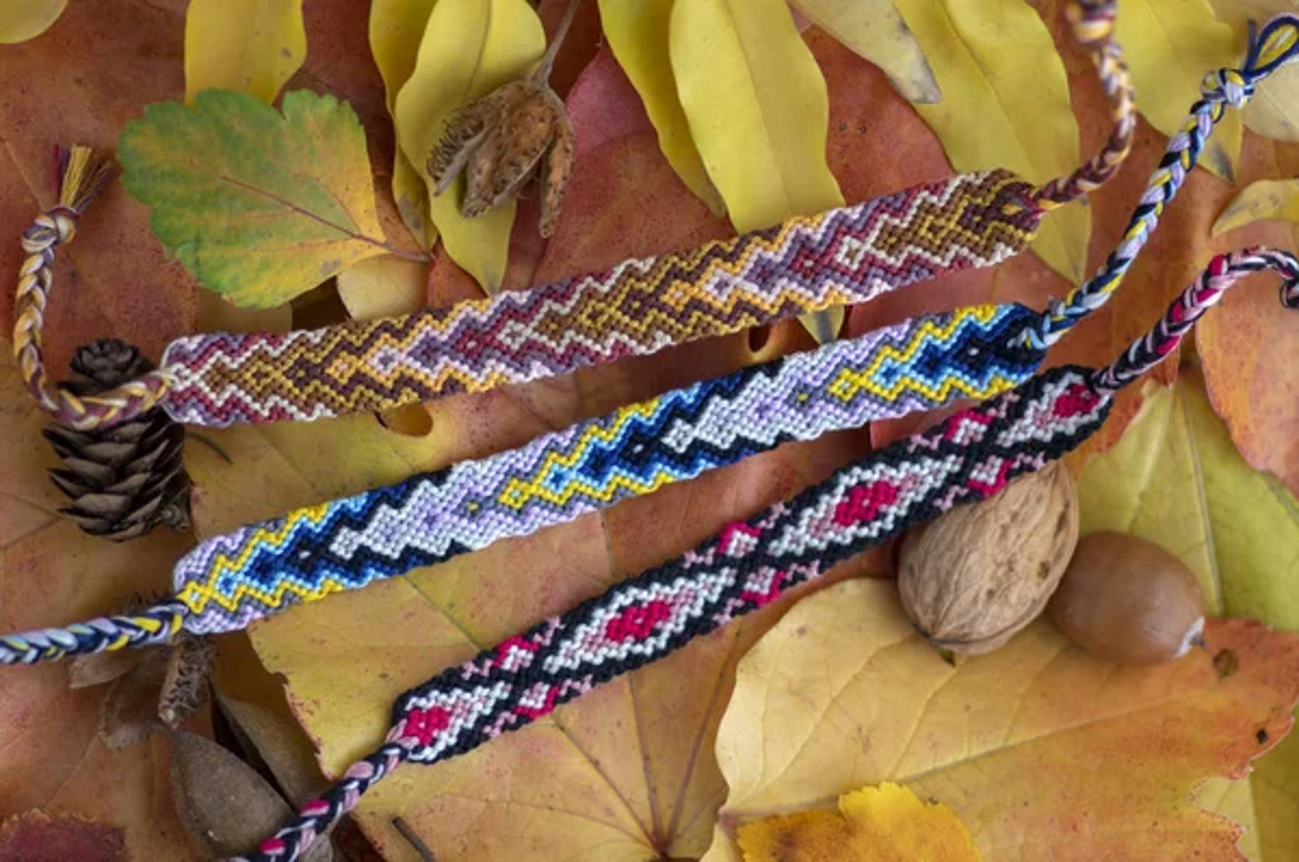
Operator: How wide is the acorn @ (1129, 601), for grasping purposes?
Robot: roughly 0.9 in
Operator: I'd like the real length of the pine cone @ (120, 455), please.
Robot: roughly 1.4 in
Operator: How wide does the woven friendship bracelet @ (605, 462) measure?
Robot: roughly 0.6 in
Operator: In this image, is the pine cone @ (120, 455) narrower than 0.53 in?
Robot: nope
